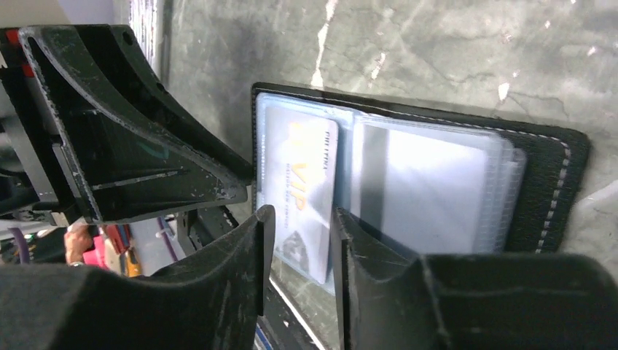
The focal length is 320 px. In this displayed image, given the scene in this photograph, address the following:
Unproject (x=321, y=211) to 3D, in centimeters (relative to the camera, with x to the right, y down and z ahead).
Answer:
(0.3, 1.9, 15.3)

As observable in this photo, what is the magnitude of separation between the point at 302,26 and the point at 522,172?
120mm

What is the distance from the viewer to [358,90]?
0.448 feet

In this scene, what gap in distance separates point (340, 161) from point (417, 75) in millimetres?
47

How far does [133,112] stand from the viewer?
0.526 ft

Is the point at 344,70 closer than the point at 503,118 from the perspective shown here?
No

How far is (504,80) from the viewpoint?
9.3 centimetres

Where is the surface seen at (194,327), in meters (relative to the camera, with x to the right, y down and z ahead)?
(-0.024, 0.031, 0.064)

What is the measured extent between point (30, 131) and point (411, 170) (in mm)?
176

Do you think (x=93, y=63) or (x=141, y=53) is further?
(x=141, y=53)

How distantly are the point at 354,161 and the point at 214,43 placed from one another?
16.8cm

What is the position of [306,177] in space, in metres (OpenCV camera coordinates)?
(-0.004, 0.002, 0.158)

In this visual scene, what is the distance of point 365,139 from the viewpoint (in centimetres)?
12.3

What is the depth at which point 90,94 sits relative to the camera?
0.476 ft

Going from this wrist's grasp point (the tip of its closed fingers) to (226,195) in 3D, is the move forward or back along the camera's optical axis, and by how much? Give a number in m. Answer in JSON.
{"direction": "forward", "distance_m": 0.035}

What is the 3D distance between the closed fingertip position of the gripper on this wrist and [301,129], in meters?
0.04

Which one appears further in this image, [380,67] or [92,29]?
[92,29]

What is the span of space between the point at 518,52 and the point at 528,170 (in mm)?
33

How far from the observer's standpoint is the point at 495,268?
33 mm

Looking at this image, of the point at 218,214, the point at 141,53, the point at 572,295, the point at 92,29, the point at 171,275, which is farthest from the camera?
the point at 218,214

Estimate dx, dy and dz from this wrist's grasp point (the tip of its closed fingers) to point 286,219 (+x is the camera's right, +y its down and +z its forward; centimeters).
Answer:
(-1.0, 0.7, 2.9)

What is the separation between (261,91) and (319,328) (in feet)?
0.49

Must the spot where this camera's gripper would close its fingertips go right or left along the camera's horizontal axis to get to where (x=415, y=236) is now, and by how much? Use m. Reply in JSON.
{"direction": "right", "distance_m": 0.042}

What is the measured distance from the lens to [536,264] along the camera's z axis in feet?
0.11

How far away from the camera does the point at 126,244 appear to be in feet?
2.38

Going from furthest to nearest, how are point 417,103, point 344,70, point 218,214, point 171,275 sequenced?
point 218,214
point 344,70
point 417,103
point 171,275

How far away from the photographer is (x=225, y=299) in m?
0.08
